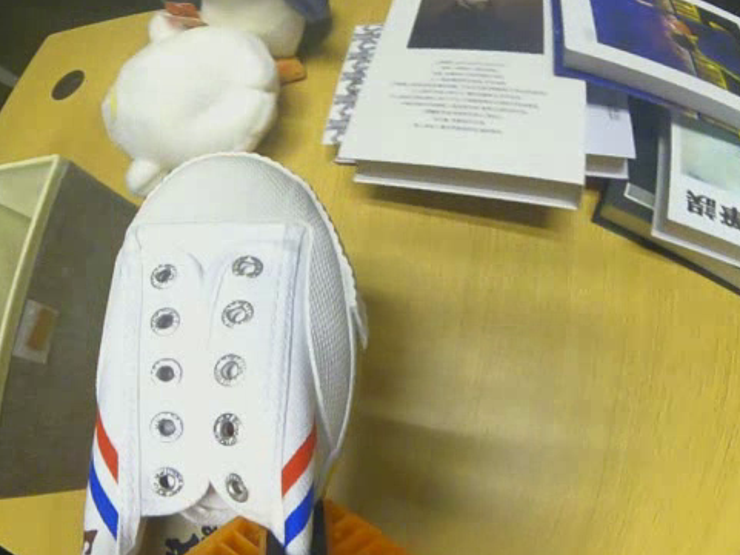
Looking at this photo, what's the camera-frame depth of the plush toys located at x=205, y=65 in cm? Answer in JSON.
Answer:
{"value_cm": 36.6}
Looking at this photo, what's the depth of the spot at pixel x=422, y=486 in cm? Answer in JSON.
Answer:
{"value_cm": 33.9}
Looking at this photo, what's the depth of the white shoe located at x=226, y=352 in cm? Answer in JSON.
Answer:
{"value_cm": 12.8}
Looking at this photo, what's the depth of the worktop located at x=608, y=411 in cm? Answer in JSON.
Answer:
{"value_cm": 33.9}
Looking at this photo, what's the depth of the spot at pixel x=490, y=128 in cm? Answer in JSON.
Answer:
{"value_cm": 31.6}
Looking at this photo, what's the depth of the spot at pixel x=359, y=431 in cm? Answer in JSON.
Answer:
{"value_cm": 36.1}
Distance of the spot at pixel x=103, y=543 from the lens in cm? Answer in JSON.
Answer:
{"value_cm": 10.5}
